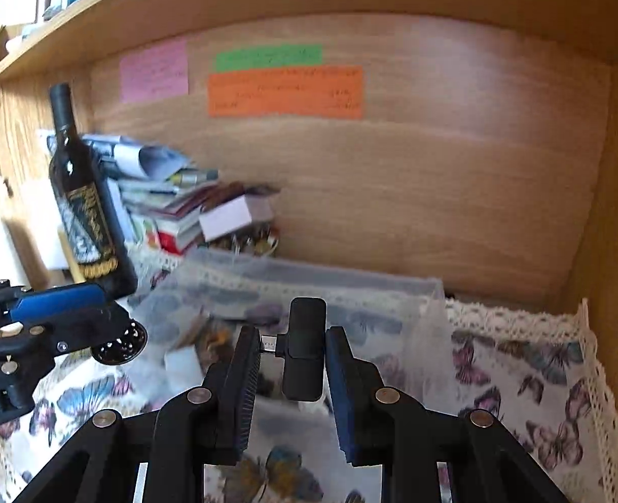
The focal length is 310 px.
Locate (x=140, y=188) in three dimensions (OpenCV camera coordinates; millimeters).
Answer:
(-211, -81, 347)

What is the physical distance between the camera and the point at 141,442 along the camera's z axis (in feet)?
0.186

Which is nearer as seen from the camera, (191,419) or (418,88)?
(191,419)

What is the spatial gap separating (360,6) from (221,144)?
0.259 meters

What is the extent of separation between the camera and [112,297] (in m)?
0.352

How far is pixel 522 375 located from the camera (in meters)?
0.247

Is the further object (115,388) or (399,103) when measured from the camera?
(399,103)

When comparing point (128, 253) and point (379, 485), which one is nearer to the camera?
point (379, 485)

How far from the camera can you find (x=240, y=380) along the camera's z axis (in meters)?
0.081

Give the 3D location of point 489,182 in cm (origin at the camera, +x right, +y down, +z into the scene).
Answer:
(21.6, -8.2, 32.0)

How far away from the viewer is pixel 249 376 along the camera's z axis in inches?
3.46

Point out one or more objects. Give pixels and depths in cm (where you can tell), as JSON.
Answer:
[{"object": "butterfly-print cloth", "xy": [526, 381], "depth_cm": 23.9}, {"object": "metal plug", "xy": [269, 344]}]

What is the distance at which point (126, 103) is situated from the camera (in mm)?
407

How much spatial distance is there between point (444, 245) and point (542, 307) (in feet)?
0.628

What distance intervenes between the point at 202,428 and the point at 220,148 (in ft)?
1.320

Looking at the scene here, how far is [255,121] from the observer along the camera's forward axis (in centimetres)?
37.4

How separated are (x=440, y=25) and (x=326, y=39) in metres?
0.132

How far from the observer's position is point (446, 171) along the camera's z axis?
33.3 cm
